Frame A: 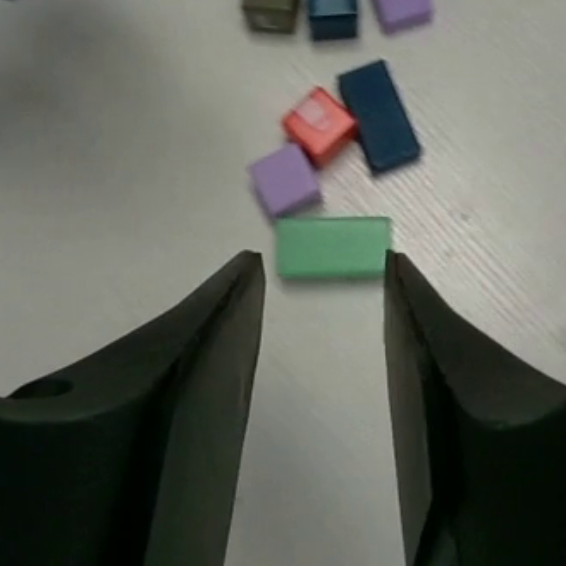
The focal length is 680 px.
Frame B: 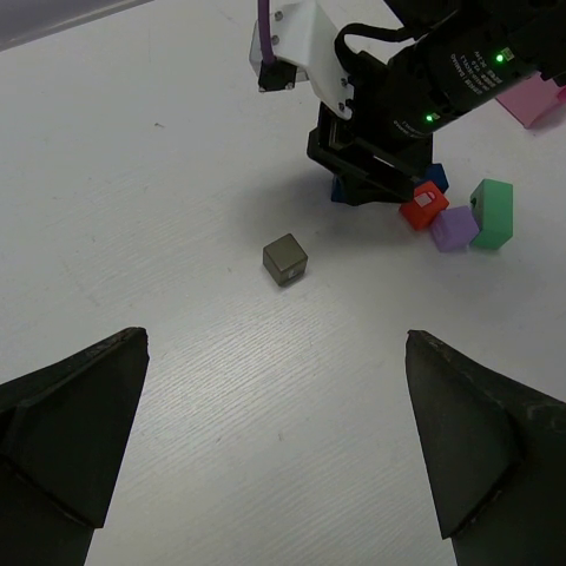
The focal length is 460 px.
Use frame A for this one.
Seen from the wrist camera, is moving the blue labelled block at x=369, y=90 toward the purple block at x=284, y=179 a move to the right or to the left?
left
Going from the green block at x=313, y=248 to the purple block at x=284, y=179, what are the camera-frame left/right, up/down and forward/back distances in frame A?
left 0.016 meters, then up 0.035 meters, then forward 0.007 meters
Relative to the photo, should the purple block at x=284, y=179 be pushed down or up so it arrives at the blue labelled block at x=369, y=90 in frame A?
up
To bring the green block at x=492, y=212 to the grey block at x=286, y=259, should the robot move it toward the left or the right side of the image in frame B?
left
